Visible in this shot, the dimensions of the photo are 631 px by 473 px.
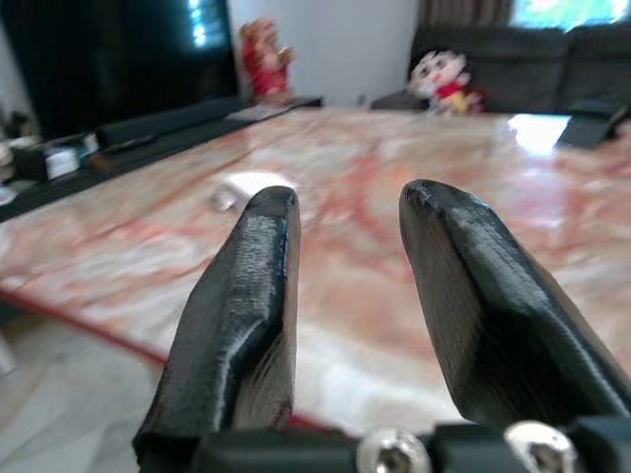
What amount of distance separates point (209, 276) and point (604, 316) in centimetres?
31.4

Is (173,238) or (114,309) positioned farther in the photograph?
(173,238)

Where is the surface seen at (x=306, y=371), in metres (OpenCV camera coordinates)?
(-0.005, 0.089, 0.252)

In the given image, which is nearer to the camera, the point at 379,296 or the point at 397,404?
the point at 397,404

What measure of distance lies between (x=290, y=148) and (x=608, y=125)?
0.522 metres

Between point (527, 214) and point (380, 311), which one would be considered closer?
point (380, 311)

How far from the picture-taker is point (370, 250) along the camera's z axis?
381mm

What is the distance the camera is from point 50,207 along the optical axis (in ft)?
1.802

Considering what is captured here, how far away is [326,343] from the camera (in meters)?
0.273

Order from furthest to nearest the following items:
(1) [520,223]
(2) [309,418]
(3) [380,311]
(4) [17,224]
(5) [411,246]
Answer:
(4) [17,224] → (1) [520,223] → (3) [380,311] → (2) [309,418] → (5) [411,246]

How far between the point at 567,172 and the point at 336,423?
0.496 metres

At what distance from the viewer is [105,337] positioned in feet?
0.963

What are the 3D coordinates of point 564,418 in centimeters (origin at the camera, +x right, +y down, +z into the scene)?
(4.0, 3.0, 6.3)

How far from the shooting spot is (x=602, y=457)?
0.176 ft

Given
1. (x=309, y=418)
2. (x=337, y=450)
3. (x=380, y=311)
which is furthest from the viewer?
(x=380, y=311)

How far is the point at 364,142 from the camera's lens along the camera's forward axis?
0.748 m

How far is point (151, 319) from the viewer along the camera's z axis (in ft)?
1.013

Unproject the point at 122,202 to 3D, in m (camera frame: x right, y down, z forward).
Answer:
(-0.262, -0.037, 0.545)

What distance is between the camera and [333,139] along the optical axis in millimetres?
785

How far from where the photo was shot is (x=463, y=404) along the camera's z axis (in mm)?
74

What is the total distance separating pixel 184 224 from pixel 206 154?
0.325 meters

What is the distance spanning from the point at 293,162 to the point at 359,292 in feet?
1.238

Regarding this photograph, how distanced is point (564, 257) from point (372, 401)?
0.237 metres
